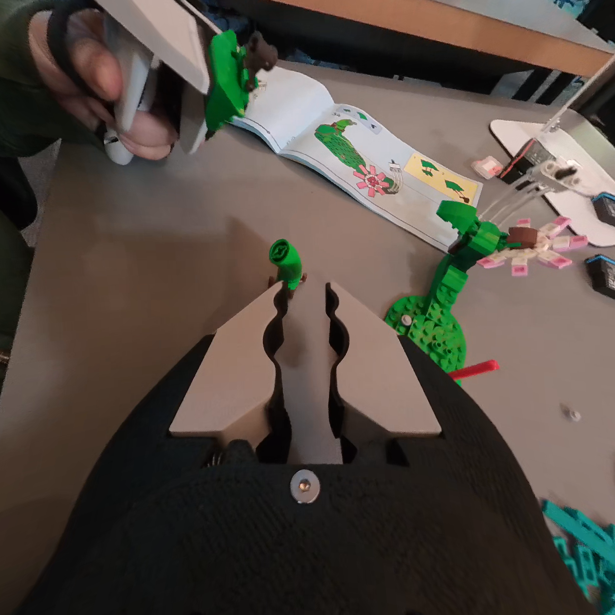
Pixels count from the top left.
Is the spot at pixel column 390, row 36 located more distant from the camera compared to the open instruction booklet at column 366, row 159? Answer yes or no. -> Yes.
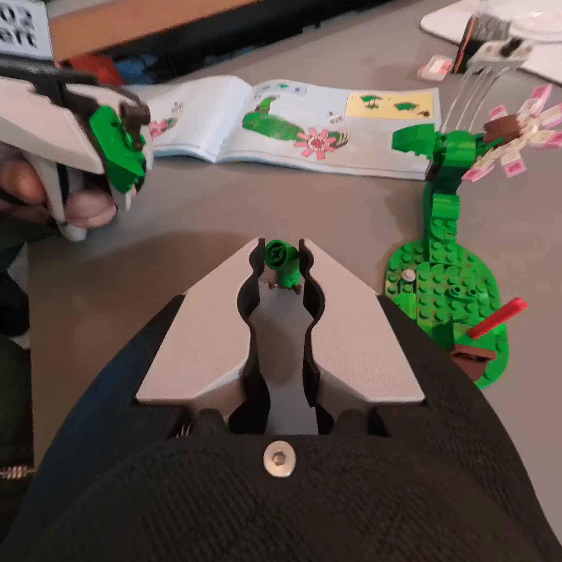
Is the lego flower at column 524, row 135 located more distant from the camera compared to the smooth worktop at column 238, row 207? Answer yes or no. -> No.
